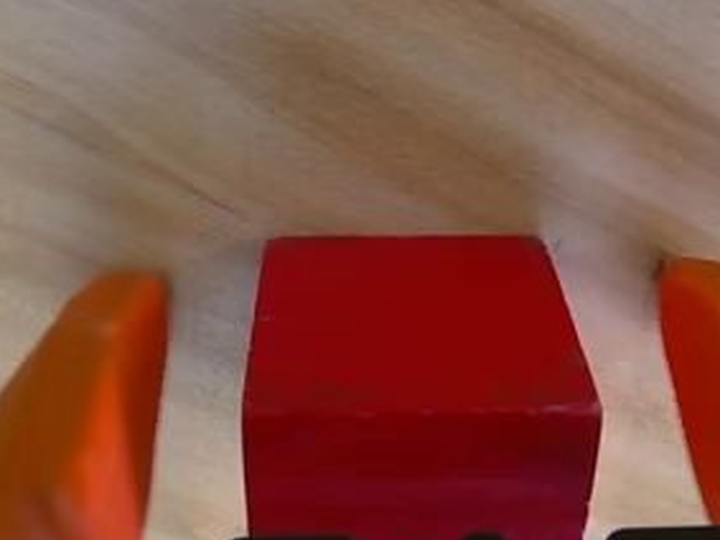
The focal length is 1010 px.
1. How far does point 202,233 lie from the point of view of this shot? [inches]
Approximately 5.7 inches
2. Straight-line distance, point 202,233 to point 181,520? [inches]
Approximately 2.2 inches
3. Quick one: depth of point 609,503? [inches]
Approximately 6.7 inches
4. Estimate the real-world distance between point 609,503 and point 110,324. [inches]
Approximately 3.7 inches
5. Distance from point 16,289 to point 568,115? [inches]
Approximately 3.3 inches
